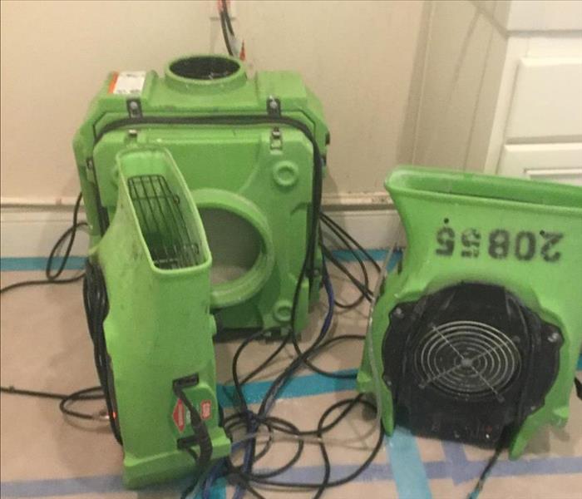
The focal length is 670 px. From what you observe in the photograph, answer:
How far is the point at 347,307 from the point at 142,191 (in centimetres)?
63

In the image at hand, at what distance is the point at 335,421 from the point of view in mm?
1290

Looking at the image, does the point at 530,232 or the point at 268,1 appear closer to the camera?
the point at 530,232

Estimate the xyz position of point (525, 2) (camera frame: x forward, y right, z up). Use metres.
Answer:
(1.06, 0.37, 0.39)

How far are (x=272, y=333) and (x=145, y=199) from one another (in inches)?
19.1

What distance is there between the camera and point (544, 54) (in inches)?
44.3

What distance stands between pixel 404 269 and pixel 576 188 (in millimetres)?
295

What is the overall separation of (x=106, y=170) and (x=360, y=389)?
61 cm

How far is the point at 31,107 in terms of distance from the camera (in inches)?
61.4

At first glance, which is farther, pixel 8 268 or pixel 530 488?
pixel 8 268

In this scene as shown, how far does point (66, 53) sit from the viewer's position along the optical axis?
1492 millimetres

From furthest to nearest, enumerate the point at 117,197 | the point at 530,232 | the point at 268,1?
1. the point at 268,1
2. the point at 117,197
3. the point at 530,232

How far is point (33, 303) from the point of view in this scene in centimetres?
158

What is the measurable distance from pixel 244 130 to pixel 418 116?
56 centimetres

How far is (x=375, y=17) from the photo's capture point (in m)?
1.49

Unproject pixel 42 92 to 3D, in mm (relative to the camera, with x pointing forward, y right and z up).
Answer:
(1539, -567, 358)

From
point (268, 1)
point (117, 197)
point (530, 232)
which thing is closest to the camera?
point (530, 232)

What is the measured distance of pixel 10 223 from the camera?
5.55ft

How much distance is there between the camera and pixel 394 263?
1.72 meters

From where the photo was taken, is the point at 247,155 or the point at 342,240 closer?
the point at 247,155

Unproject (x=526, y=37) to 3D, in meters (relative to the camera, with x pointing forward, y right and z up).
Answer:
(1.11, 0.39, 0.35)

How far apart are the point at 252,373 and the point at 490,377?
0.49m

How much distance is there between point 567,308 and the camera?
41.6 inches
